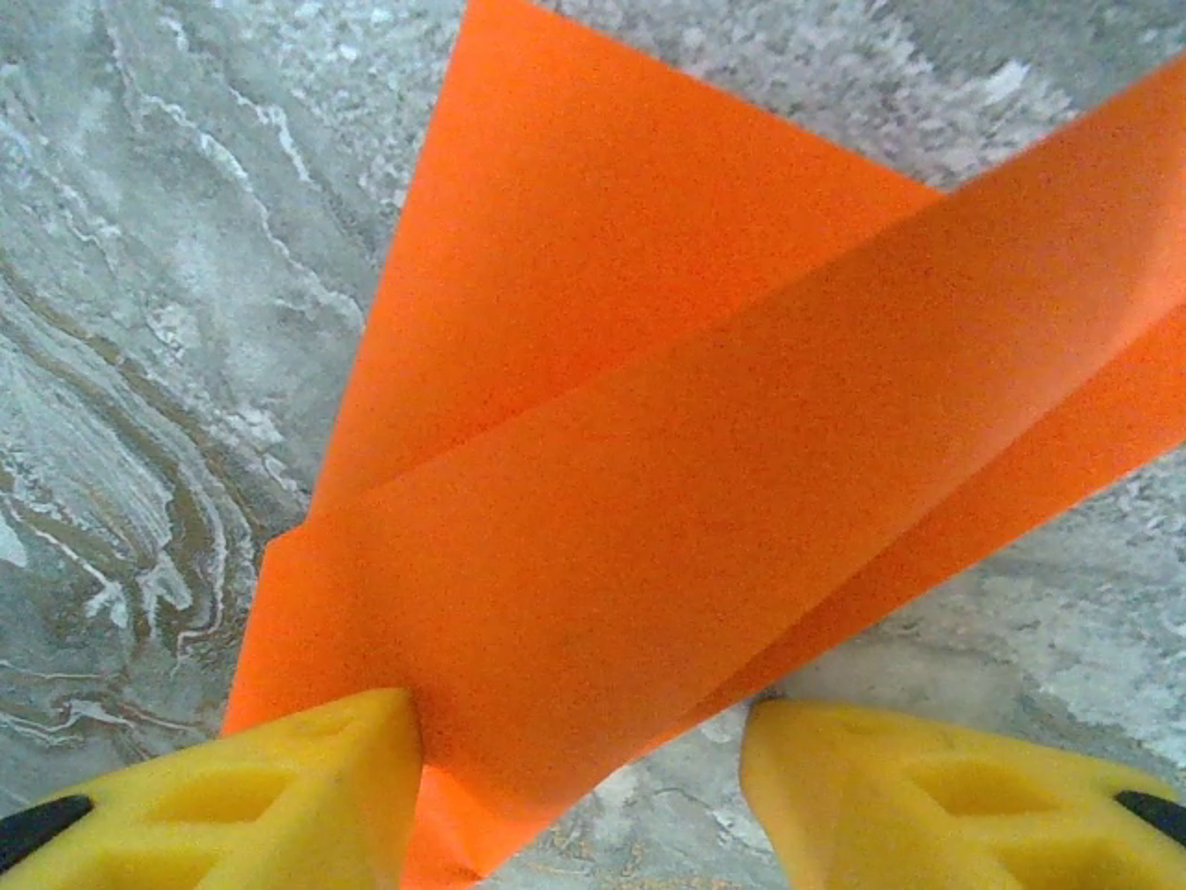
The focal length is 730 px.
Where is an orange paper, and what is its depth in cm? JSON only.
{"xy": [701, 388], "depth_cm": 7.1}
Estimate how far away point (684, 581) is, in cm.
7.7
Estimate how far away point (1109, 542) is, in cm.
7.3
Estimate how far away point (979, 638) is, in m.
0.079
